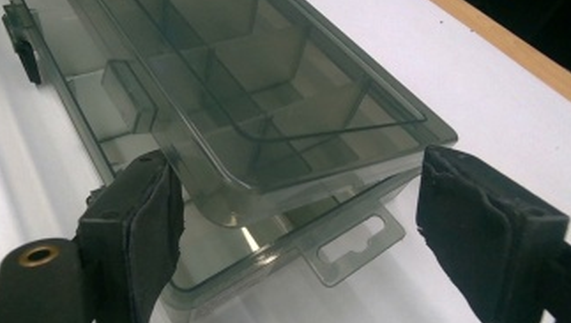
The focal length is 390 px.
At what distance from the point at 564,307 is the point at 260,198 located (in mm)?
82

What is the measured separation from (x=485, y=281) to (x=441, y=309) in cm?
11.0

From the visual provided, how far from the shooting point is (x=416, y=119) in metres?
0.179

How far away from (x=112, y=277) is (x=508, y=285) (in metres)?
0.070

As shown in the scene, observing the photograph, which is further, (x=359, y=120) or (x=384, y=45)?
(x=384, y=45)

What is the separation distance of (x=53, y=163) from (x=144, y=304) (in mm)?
128

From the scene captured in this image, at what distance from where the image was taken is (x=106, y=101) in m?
0.195

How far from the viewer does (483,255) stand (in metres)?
0.077

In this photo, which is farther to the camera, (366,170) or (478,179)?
(366,170)

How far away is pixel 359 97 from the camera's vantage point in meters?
0.188

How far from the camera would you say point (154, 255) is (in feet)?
0.246

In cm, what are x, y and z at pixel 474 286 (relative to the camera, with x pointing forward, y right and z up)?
(8.0, 3.8, -2.5)

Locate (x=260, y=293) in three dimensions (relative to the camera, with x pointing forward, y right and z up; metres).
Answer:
(0.157, -0.010, -0.053)

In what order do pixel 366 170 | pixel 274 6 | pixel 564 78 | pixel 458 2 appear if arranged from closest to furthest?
pixel 366 170, pixel 274 6, pixel 564 78, pixel 458 2

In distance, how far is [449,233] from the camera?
0.288ft

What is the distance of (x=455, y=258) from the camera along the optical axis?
86 millimetres

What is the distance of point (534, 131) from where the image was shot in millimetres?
278

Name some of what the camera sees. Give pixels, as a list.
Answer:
- box (230,67)
